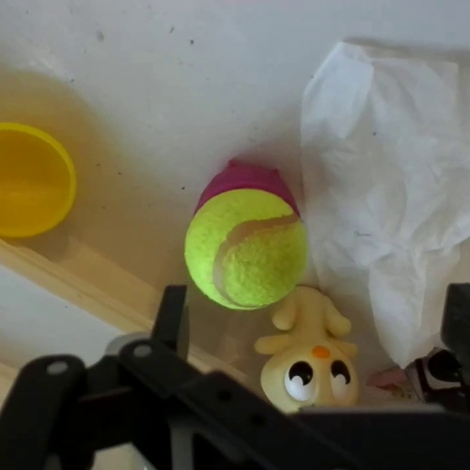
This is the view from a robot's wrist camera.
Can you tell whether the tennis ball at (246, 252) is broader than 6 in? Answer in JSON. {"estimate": false}
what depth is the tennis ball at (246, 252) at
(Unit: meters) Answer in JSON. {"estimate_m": 0.220}
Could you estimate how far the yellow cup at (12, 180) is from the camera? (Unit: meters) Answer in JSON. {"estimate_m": 0.266}
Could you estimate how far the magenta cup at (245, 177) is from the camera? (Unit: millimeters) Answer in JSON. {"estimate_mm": 253}
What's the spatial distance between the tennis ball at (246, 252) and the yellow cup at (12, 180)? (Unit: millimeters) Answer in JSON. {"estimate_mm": 142}
